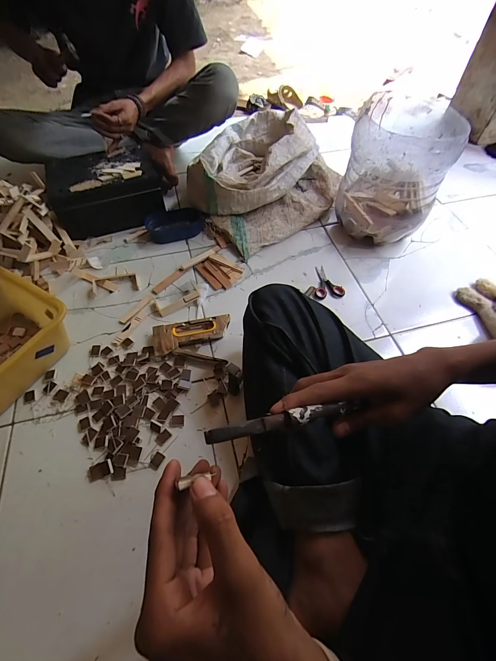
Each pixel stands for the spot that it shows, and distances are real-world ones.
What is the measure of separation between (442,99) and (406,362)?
5.516 ft

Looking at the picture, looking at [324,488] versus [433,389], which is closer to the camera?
[433,389]

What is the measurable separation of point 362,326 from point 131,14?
1.016 m

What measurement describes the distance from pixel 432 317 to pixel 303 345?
0.421m

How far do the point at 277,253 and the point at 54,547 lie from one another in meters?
0.752

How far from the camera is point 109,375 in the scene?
630 mm

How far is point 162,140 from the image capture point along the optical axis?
0.974 meters

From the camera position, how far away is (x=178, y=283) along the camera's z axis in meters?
0.778

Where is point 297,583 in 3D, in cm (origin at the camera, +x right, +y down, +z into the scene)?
(6.2, 31.5, 38.3)

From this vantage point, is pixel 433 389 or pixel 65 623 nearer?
pixel 433 389

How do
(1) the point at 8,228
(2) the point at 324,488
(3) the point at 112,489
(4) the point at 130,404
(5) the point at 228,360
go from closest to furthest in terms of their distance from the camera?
(2) the point at 324,488
(3) the point at 112,489
(4) the point at 130,404
(5) the point at 228,360
(1) the point at 8,228

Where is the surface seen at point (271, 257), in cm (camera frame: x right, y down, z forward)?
(6.4, -19.6, 82.8)

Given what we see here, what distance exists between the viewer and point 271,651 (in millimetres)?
167

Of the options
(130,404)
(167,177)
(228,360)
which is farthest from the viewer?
(167,177)

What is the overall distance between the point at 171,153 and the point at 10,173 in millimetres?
565

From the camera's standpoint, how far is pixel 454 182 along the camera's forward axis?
100.4 cm

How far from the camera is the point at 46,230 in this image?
784 mm

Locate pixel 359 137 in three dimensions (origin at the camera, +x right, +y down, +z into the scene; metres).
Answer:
(0.246, -0.425, 0.678)

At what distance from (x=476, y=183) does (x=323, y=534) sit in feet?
3.798

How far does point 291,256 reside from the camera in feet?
2.745

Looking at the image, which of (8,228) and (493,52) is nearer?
(8,228)

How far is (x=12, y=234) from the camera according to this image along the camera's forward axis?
0.741 meters

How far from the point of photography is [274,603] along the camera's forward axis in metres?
0.178
